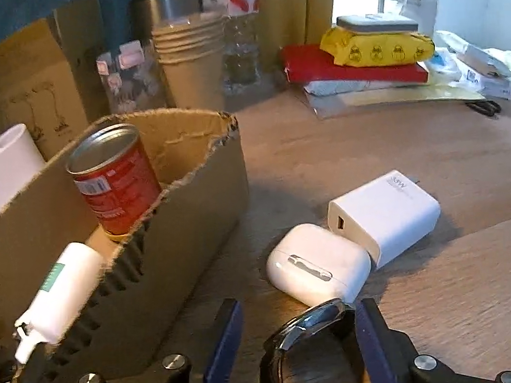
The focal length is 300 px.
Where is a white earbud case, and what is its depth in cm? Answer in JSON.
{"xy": [319, 263], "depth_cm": 15.4}
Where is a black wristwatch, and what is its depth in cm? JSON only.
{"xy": [302, 374], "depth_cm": 13.4}
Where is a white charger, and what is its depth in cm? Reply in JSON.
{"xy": [384, 214], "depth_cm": 16.6}
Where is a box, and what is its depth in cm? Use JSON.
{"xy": [186, 221], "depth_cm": 13.5}
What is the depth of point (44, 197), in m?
0.150
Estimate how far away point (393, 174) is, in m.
0.190
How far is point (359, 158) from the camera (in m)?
0.248
